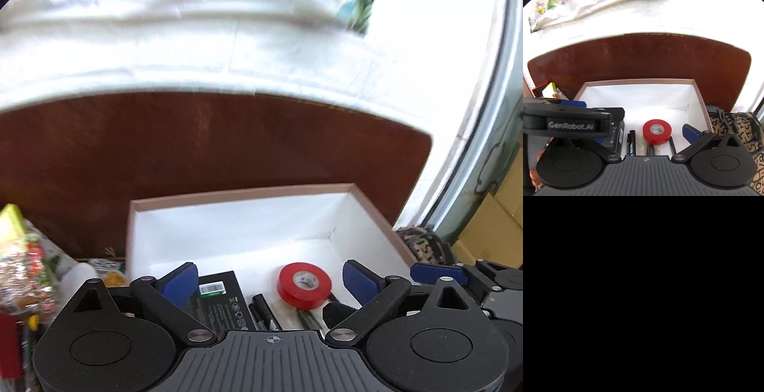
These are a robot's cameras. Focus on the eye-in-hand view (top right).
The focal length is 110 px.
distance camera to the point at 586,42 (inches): 9
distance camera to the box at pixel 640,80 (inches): 11
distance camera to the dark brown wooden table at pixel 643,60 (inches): 10
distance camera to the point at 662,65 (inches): 10
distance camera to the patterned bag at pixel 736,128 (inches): 10
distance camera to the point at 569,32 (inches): 9
